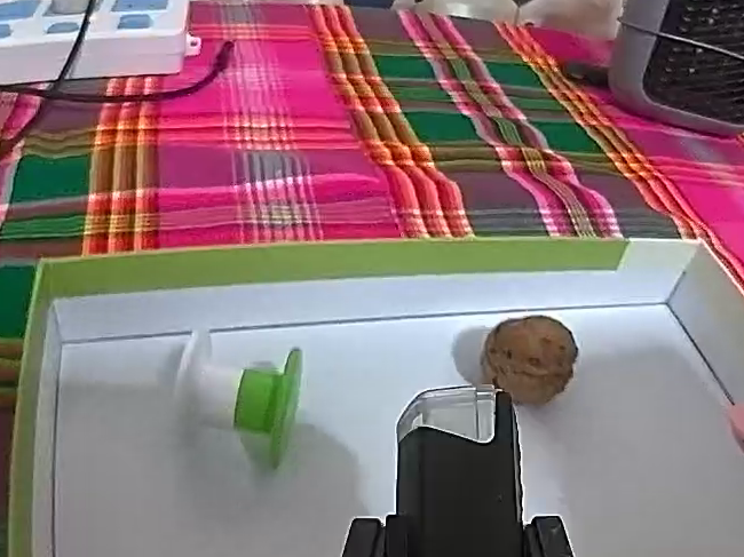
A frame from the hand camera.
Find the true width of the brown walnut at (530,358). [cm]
I'd put it at 3.0 cm.
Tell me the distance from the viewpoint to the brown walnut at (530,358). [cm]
It's about 21.5 cm away.
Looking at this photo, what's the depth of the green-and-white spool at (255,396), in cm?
Roughly 18.1 cm from the viewpoint.
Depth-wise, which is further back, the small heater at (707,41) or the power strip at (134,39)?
the small heater
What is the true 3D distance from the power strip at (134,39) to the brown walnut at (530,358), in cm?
Best guess: 27.6 cm.
